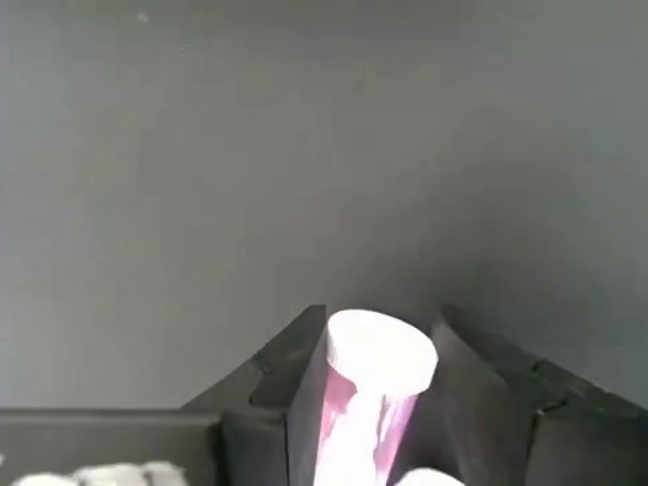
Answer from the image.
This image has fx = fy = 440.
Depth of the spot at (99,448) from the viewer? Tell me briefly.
Somewhere near 3.5 centimetres.
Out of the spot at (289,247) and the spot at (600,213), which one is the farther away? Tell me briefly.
Probably the spot at (289,247).
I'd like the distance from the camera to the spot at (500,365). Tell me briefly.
7.0 centimetres from the camera.
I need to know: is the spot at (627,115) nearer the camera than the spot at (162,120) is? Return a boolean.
true
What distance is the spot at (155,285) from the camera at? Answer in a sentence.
The depth is 15.1 centimetres.
